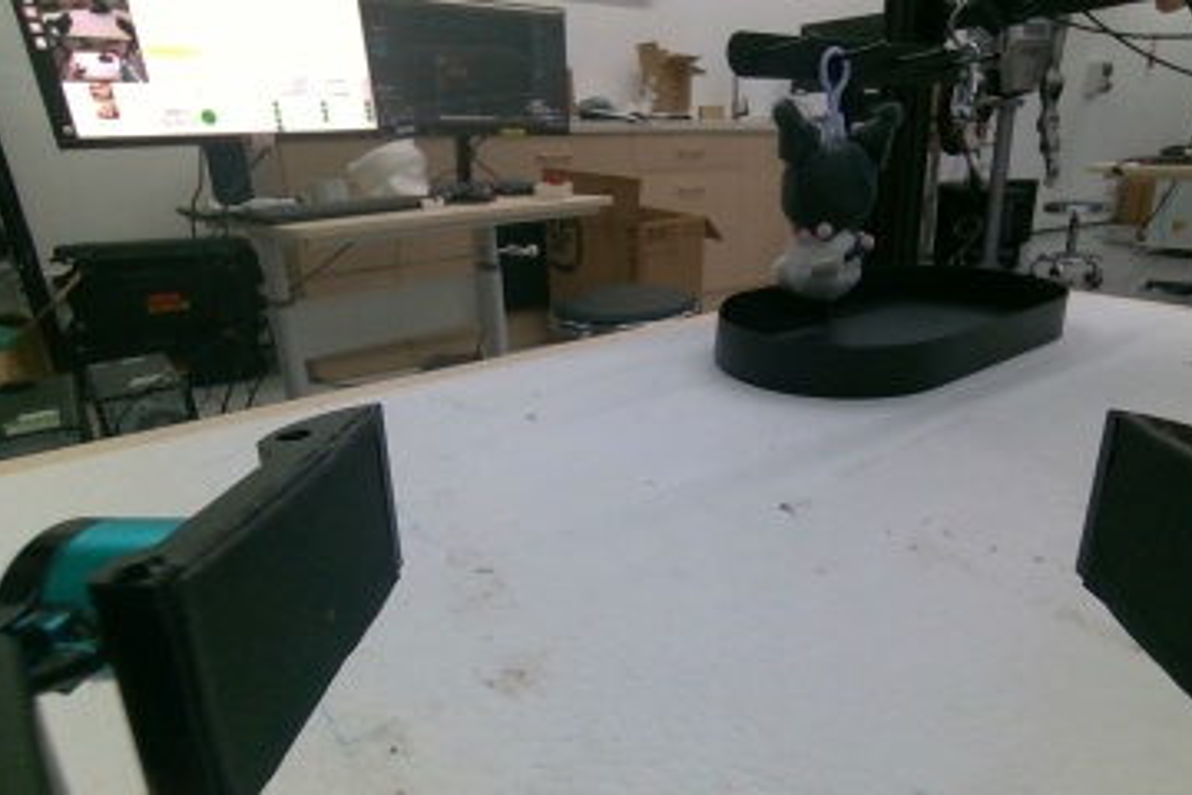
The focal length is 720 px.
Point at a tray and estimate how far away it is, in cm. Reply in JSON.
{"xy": [988, 326], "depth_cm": 43.1}
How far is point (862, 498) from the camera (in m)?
0.287
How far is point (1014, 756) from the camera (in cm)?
16.7
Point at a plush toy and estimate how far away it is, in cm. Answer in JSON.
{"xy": [832, 157], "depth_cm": 47.4}
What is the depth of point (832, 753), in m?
0.169
